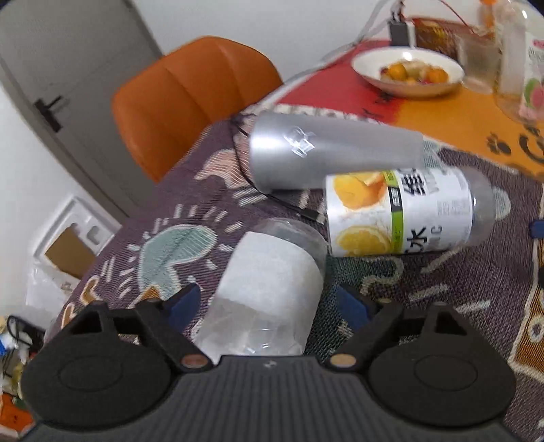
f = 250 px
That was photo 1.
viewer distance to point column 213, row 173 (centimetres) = 32.2
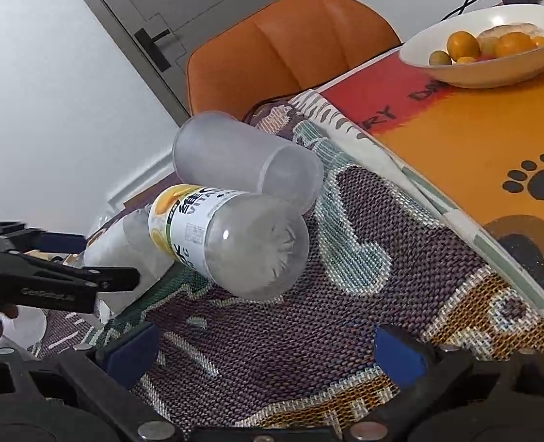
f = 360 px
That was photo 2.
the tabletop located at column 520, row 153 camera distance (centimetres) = 19.9
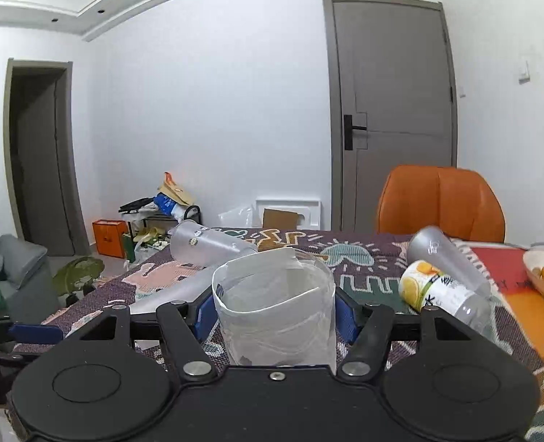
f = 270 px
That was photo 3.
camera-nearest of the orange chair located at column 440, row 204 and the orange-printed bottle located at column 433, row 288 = orange-printed bottle
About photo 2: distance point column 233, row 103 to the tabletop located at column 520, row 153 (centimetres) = 61.1
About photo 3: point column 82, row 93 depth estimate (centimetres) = 200.1
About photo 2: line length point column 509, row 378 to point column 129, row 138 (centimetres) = 179.1
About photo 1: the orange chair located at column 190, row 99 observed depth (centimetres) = 58.7
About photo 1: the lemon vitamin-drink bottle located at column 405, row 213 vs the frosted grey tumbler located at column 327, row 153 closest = lemon vitamin-drink bottle
